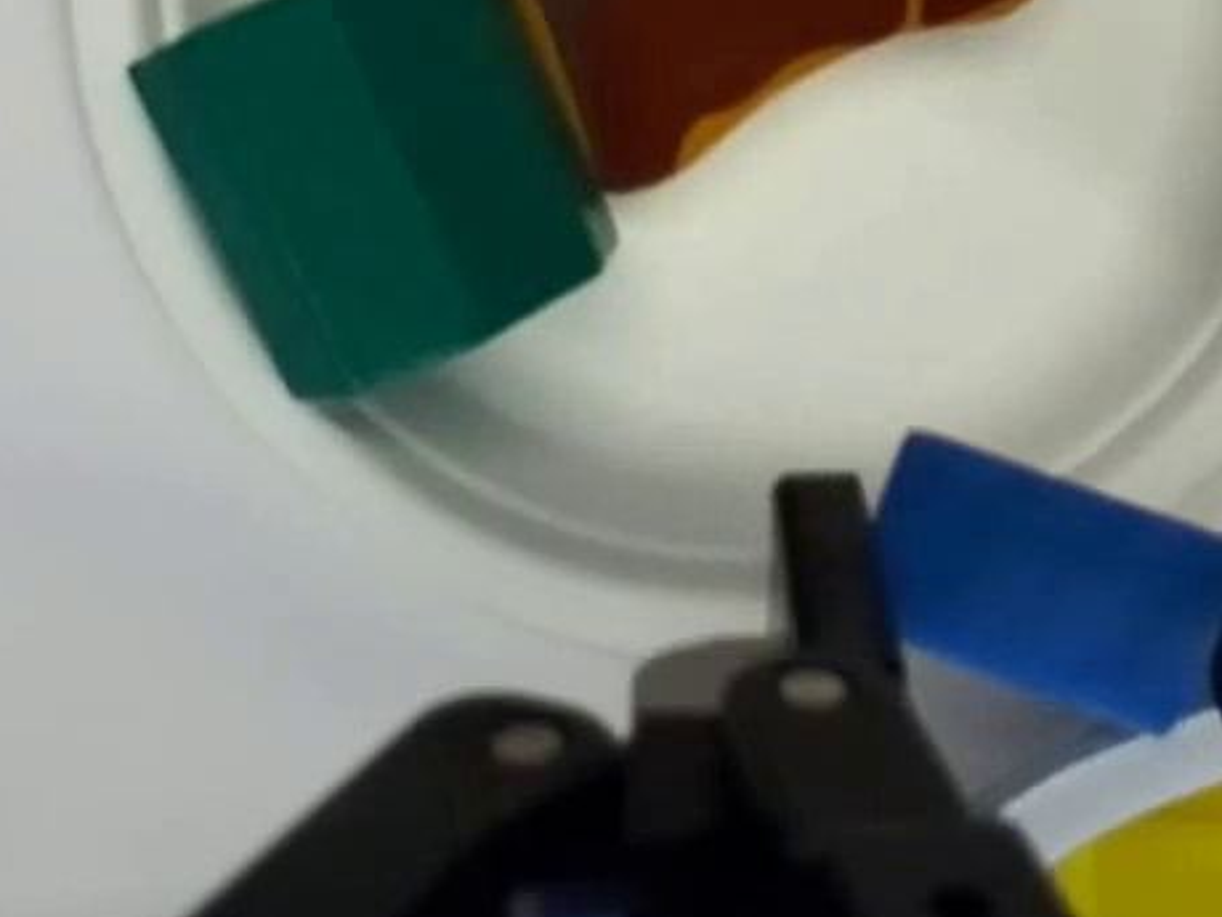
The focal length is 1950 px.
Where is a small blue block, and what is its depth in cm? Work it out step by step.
Location: (1066, 591)
Endpoints: (1014, 688), (1083, 490)
Size in pixels = sqrt((1083 - 1014)**2 + (688 - 490)**2) = 210 px
Physical size ~ 1.8 cm
Depth = focal length * physical size / size in pixels = 1950 * 1.8 / 210 = 16.7 cm
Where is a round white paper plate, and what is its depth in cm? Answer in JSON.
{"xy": [1021, 245], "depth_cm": 22.6}
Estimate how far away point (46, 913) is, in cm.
26.2
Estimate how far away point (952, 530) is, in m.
0.165
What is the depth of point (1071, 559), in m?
0.164
